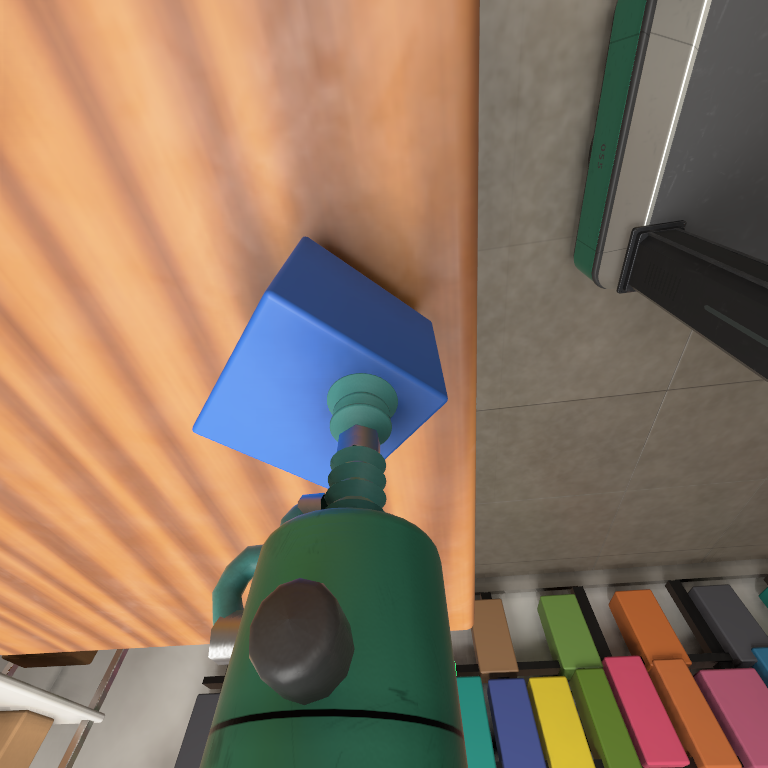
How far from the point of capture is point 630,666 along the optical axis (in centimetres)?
160.2

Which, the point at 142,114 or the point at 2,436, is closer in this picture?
the point at 142,114

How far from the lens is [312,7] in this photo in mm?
121

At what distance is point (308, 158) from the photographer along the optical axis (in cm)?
14.7

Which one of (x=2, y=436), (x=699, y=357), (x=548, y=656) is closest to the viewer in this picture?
(x=2, y=436)

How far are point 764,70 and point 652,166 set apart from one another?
177 millimetres

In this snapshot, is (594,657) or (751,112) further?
(594,657)

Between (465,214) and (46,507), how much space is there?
385 mm

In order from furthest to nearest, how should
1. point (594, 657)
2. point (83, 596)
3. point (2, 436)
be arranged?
1. point (594, 657)
2. point (83, 596)
3. point (2, 436)

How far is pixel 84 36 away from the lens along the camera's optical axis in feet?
0.41

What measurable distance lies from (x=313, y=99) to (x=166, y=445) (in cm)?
22.7

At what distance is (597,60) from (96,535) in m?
1.18

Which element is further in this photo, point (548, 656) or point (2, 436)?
point (548, 656)

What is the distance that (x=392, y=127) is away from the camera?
0.14m

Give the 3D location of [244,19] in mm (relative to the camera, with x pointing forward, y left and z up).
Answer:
(123, 48, 125)

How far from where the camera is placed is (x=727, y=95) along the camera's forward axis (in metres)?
0.60

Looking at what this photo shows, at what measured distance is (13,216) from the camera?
160 mm

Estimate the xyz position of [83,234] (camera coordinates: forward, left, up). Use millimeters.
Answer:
(165, 139, 69)

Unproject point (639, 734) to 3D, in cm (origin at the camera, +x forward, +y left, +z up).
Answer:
(143.4, -102.8, -141.0)

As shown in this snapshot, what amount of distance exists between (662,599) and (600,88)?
2.43 meters

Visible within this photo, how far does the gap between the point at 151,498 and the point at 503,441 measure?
4.453ft

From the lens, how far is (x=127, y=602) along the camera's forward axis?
40.2 cm

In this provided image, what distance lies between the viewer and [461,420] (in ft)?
0.77
